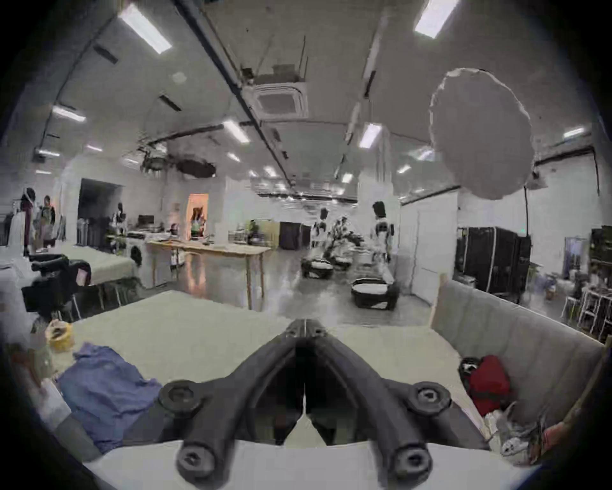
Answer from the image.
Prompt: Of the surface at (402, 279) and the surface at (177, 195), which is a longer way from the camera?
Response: The surface at (177, 195).

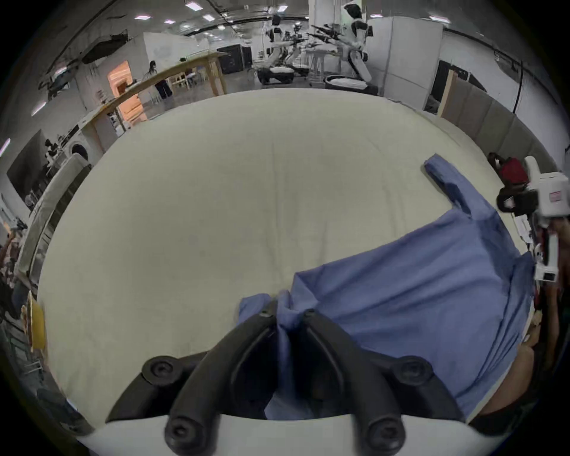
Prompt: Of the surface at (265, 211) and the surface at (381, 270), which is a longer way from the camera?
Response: The surface at (265, 211).

